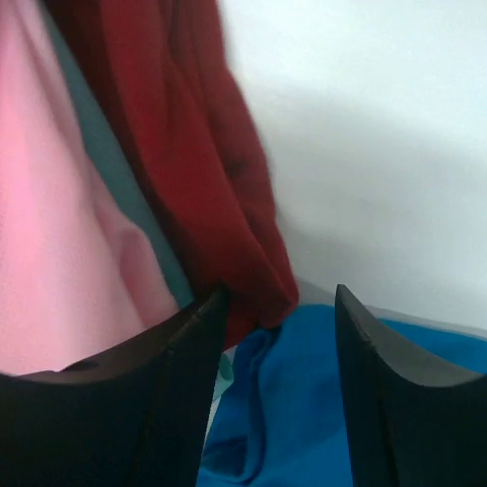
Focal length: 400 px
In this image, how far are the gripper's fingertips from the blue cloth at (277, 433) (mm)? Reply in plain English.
Close to 79 millimetres.
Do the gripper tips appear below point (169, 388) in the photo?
No.
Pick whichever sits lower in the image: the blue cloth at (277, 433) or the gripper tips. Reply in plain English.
In the image, the blue cloth at (277, 433) appears lower than the gripper tips.
